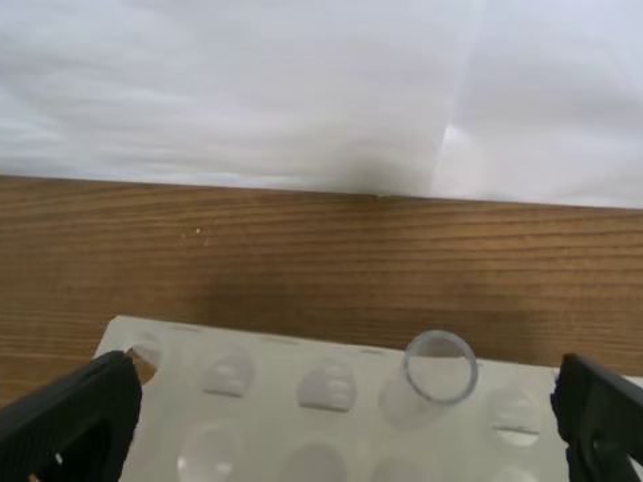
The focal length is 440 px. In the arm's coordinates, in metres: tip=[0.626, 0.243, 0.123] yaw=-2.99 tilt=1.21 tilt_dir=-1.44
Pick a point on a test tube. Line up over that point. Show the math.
Test tube: pixel (434, 379)
Spot straight below the gripper: (352, 421)
Error right in the image ≈ 0.025 m
Error up in the image ≈ 0.013 m
Image right, in the arm's axes = (cos(yaw), sin(yaw)) = (cos(-2.99), sin(-2.99)) = (-0.989, -0.151)
Image up, in the arm's axes = (-sin(yaw), cos(yaw)) = (0.151, -0.989)
Move = error right * image right + error up * image up = 0.025 * (-0.989, -0.151) + 0.013 * (0.151, -0.989) = (-0.023, -0.017) m
Target = tip + move = (0.626, 0.243) + (-0.023, -0.017) = (0.603, 0.226) m
Length of the move = sqrt((-0.023)^2 + (-0.017)^2) = 0.029 m
Lined up to begin with (within 0.02 m)? 0.029 >= 0.02, so no
